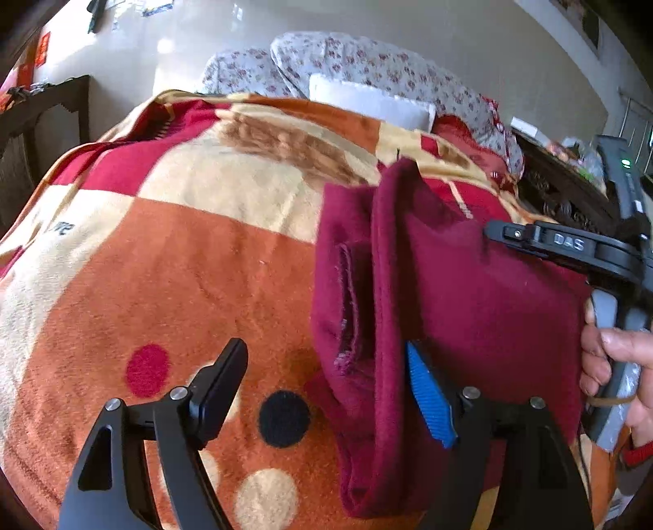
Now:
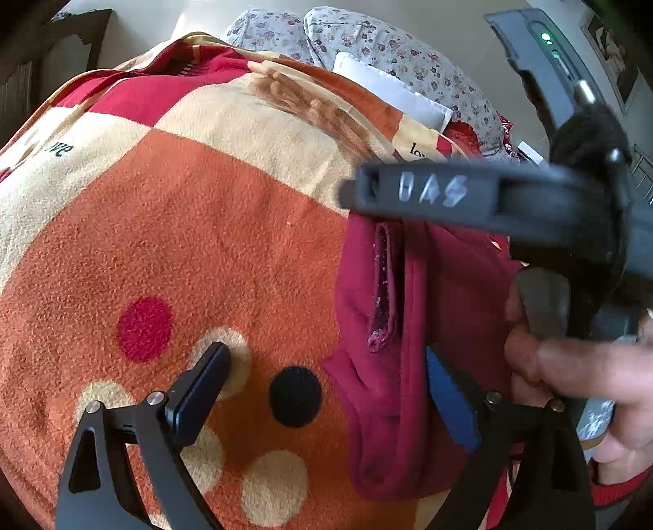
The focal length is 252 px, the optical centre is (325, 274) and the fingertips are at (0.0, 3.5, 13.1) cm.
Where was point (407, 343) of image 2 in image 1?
[380, 357]
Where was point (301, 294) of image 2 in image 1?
[281, 325]
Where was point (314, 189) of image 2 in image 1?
[282, 225]
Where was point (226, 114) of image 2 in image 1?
[193, 171]
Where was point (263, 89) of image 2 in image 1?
[231, 135]
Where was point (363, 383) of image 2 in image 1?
[340, 404]
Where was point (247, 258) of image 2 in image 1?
[228, 300]
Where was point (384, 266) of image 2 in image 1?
[348, 286]
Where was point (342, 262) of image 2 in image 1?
[314, 290]
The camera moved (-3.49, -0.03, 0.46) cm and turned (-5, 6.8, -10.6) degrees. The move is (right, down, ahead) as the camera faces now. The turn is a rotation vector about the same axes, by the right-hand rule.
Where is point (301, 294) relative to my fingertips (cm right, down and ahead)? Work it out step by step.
In image 1: (281, 325)
Lens distortion: small
Without the rotation = (281, 325) rotated by (5, -6.8, 10.6) degrees = (243, 292)
Shift in x = 243 - 301 = -58 px
Pixels from centre = 243 - 325 = -82 px
Depth = (focal length * move right - pixels from centre * move ahead) / shift = (252 * (-3.49) - (-82) * 0.46) / (-58) = (-879.48 - (-37.72)) / (-58) = -841.76 / (-58) = 14.5 cm
Right of the camera = (x - centre x) * depth / focal length = (301 - 325) * 14.5 / 252 = -1.4 cm
Down from the camera = (y - centre y) * depth / focal length = (294 - 274) * 14.5 / 252 = 1.2 cm
From the fingertips = (right, down, depth) - fingertips = (-1.4, 1.2, 14.5) - (0.0, 3.5, 13.1) = (-1.4, -2.3, 1.4) cm
Between the fingers? no
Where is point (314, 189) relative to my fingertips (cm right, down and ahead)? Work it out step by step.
In image 1: (282, 225)
Lens distortion: small
Without the rotation = (282, 225) rotated by (5, -6.8, 10.6) degrees = (262, 190)
Shift in x = 262 - 314 = -52 px
Pixels from centre = 262 - 325 = -63 px
Depth = (focal length * move right - pixels from centre * move ahead) / shift = (252 * (-3.49) - (-63) * 0.46) / (-52) = (-879.48 - (-28.98)) / (-52) = -850.5 / (-52) = 16.4 cm
Right of the camera: about -0.7 cm
Down from the camera: about -5.7 cm
From the fingertips = (right, down, depth) - fingertips = (-0.7, -5.7, 16.4) - (0.0, 3.5, 13.1) = (-0.7, -9.2, 3.3) cm
Between the fingers? no
